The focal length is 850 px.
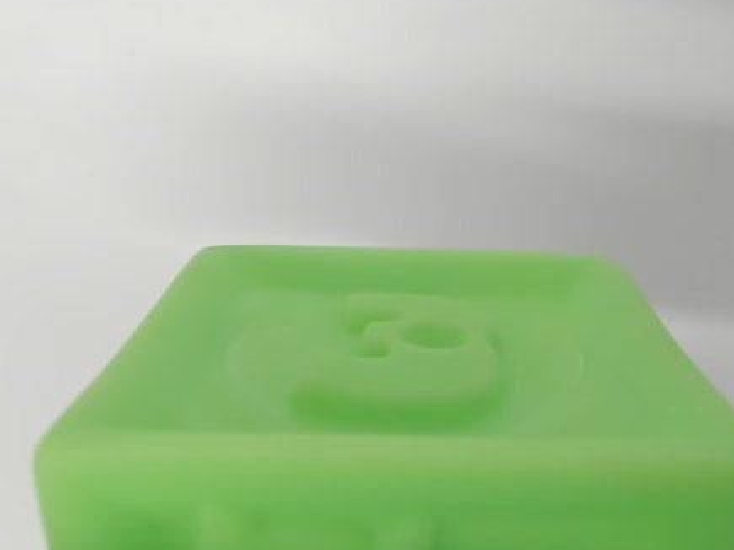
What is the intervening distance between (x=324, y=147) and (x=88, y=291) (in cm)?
8.3

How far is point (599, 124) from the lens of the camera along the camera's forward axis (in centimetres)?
23.7

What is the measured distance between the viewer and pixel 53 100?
245 mm

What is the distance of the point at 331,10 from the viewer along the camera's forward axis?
233 millimetres

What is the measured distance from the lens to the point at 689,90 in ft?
0.764

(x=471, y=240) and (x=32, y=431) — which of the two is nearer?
(x=471, y=240)

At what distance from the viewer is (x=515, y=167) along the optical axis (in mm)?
242

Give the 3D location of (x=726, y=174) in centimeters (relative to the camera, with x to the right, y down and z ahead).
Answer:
(10.2, -2.9, 23.9)

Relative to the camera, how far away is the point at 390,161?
244 mm

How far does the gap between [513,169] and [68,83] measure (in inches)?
4.98

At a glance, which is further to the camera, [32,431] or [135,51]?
[32,431]

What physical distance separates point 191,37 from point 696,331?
6.64 inches

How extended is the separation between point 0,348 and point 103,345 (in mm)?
31

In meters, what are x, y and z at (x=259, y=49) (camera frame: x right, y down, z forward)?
(-0.029, -0.062, 0.237)

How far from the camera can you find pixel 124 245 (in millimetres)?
256

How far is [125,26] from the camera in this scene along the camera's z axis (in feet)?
0.780

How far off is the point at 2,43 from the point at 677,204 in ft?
0.634

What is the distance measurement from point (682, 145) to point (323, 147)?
10.2cm

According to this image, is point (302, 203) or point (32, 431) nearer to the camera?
point (302, 203)

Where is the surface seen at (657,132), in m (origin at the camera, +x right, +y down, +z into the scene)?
(0.082, -0.040, 0.237)

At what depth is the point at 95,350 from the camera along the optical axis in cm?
26.5
